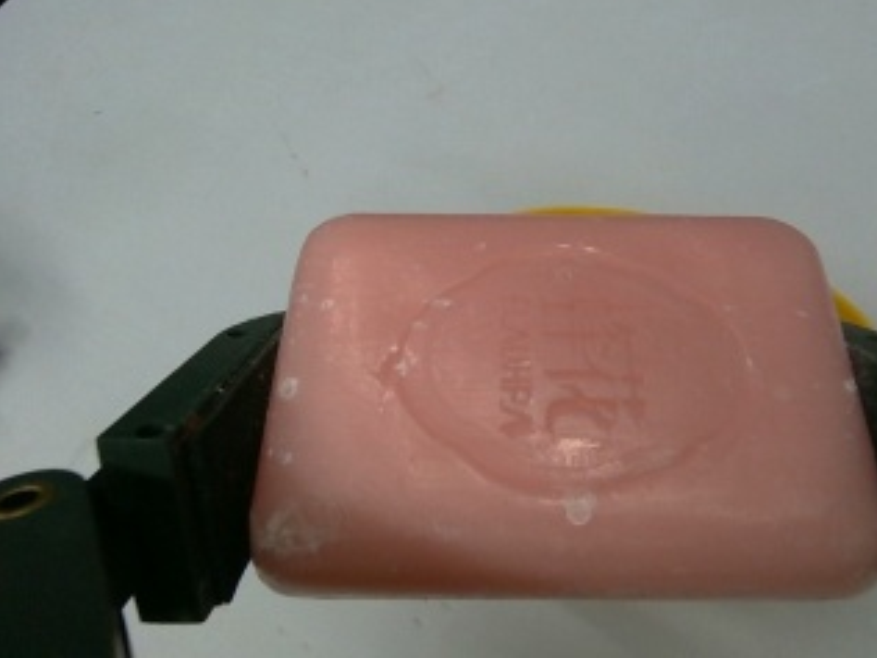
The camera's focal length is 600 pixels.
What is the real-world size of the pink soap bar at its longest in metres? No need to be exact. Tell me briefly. Around 0.08 metres, longest side.
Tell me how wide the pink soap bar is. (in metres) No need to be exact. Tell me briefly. roughly 0.05 metres
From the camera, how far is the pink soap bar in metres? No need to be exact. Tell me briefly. Looks like 0.07 metres.
